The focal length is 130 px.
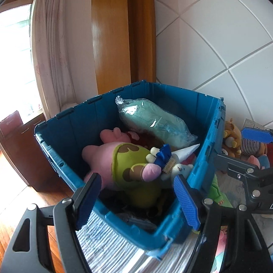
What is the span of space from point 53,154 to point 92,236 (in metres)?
0.31

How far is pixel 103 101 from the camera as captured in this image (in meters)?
0.45

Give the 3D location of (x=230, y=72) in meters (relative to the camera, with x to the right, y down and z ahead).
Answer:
(0.518, -0.362, 0.510)

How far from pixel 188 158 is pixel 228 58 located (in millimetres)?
624

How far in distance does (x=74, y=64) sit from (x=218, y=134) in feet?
4.57

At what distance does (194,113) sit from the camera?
0.55 meters

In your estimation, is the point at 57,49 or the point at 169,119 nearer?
the point at 169,119

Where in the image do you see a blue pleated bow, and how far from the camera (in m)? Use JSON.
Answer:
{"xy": [167, 160], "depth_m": 0.277}

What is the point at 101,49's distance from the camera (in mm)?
680

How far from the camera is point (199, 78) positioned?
24.99 inches

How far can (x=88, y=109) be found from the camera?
40.4 cm

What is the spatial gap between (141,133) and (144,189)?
8.23 inches

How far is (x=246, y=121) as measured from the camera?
0.57m

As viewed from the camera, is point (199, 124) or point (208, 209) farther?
point (199, 124)

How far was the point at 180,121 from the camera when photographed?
0.36m

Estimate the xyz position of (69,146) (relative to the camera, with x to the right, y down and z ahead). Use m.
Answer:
(-0.216, 0.031, 0.377)

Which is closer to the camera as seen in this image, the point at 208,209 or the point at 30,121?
the point at 208,209

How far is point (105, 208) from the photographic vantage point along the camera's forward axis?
0.439ft
